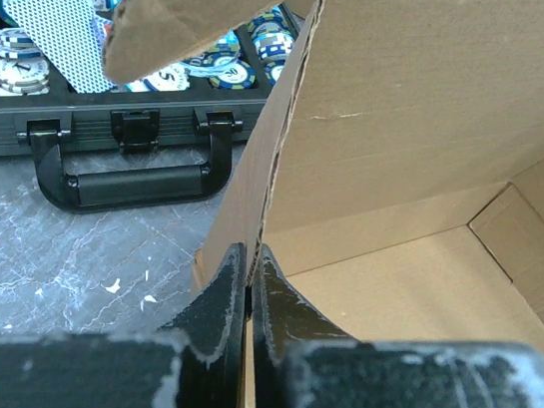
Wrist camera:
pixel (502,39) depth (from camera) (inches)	5.4
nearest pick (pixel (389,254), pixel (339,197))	pixel (339,197)
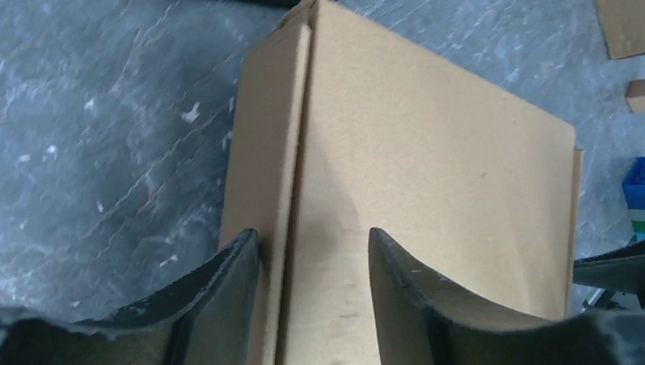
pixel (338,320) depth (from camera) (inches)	6.1
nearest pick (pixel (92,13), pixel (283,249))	pixel (283,249)
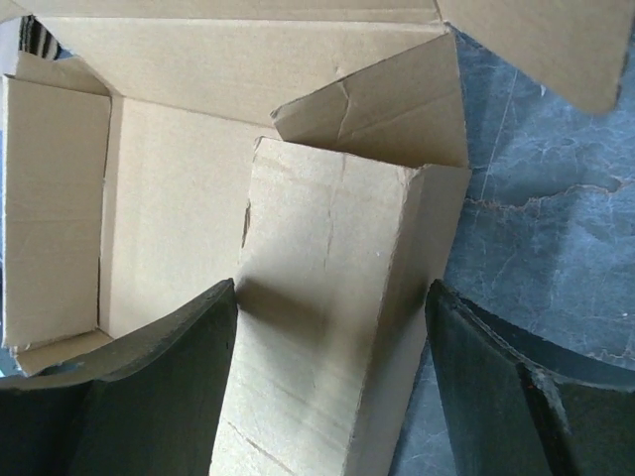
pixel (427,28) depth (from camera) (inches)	5.1
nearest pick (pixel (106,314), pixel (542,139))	pixel (542,139)
